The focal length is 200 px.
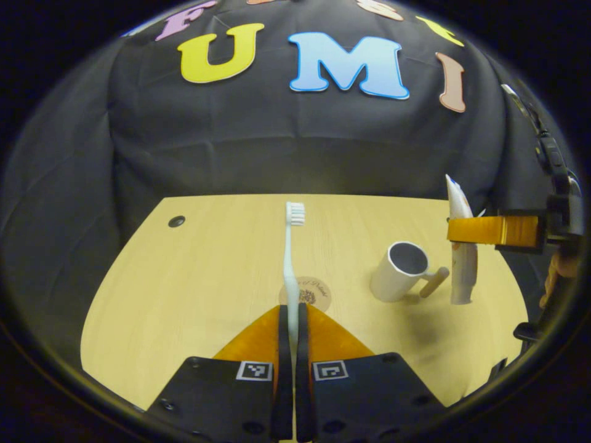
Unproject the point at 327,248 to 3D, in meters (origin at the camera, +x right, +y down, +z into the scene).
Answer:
(0.085, 0.079, 0.504)

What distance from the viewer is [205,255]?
18.79 inches

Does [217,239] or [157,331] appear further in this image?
[217,239]

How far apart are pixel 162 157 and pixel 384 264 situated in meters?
0.95

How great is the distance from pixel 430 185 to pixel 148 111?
1.32 m

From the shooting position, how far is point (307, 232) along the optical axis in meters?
0.56

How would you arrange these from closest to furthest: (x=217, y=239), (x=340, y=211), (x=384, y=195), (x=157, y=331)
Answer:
1. (x=157, y=331)
2. (x=217, y=239)
3. (x=340, y=211)
4. (x=384, y=195)

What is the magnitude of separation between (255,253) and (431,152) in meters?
0.82

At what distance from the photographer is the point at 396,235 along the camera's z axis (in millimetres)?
541

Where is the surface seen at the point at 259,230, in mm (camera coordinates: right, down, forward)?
(-105, 29, 566)

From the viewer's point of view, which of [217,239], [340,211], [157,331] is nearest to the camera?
[157,331]

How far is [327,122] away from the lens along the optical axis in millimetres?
624

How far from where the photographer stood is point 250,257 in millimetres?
477

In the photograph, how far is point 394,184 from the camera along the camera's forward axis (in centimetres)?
75.0

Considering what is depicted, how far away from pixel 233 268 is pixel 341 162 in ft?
1.87

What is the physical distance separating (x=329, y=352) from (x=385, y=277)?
30.1cm

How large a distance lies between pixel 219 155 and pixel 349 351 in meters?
0.80

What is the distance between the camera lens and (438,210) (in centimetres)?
65.7

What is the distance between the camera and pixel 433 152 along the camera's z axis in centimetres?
64.4

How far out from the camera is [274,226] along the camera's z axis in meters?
0.58

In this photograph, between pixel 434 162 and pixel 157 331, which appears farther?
pixel 434 162

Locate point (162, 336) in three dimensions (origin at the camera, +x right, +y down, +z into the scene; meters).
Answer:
(-0.276, 0.269, 0.268)

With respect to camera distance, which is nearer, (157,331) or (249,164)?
(157,331)
